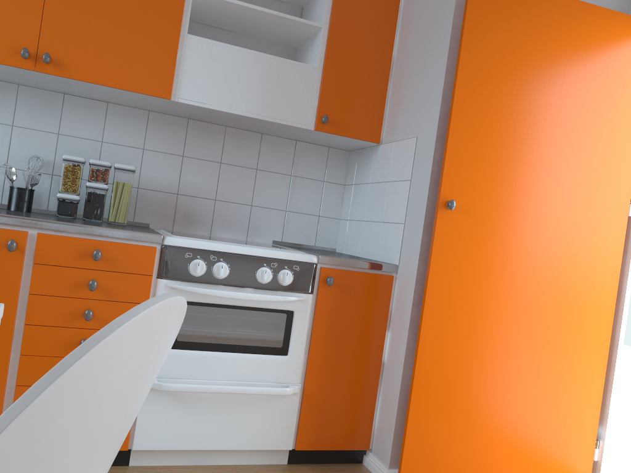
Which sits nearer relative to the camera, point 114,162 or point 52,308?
point 52,308

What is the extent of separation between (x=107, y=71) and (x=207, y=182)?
2.37 ft

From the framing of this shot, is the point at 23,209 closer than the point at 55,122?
Yes

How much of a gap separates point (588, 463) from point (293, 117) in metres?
1.94

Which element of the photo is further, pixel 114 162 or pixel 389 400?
pixel 114 162

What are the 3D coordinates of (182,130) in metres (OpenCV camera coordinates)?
(-0.57, -0.48, 2.65)

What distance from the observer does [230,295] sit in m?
2.03

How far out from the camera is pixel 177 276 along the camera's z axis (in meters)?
2.00

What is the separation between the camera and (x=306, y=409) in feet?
7.23

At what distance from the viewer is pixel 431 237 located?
7.19 ft

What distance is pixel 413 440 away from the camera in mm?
2079

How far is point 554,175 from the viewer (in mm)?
2194

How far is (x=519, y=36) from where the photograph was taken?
84.0 inches

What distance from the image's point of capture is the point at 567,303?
2.23 meters

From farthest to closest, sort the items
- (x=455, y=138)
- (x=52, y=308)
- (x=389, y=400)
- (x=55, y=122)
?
(x=55, y=122) → (x=389, y=400) → (x=455, y=138) → (x=52, y=308)

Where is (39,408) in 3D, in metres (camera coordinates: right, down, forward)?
(-0.18, 0.12, 0.37)

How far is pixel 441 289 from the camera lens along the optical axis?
209cm

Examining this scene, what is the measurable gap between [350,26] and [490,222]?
1116 millimetres

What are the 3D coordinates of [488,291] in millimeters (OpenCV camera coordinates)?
(744, 240, 2139)

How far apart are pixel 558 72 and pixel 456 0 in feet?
1.64

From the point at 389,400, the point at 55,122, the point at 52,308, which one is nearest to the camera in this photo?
the point at 52,308

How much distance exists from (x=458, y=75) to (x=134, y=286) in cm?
144

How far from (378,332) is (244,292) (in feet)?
2.04
